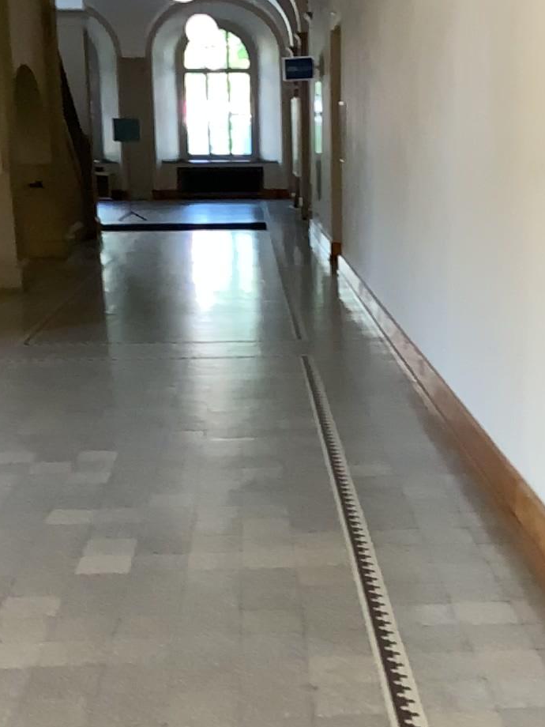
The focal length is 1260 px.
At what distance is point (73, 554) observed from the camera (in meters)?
4.66

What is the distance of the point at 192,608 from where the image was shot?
413 centimetres

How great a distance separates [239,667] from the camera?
3.66 metres

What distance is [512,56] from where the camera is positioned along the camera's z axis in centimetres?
490

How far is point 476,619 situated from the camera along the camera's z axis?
3.99 metres

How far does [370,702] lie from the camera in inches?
134
